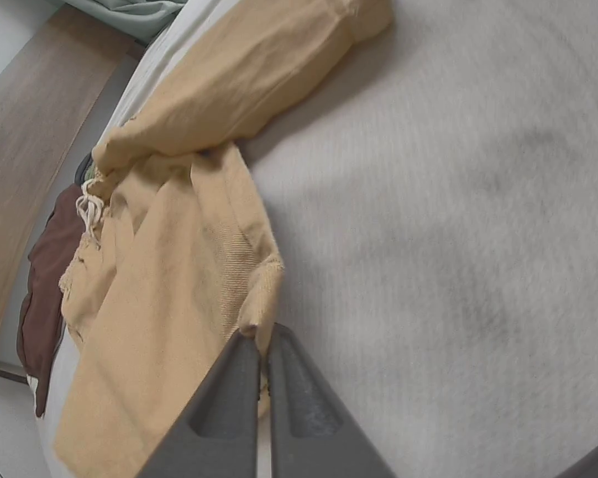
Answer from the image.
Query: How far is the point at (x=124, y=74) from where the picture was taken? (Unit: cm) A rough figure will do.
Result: 97
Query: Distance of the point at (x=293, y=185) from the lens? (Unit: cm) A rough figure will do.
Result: 13
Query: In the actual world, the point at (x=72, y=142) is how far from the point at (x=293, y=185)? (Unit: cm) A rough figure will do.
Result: 111
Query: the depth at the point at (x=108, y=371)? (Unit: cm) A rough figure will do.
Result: 15
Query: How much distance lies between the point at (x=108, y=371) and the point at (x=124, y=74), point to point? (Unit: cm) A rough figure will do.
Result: 131
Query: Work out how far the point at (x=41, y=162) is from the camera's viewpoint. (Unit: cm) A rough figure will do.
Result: 72
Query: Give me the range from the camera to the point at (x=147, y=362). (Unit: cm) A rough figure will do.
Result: 14
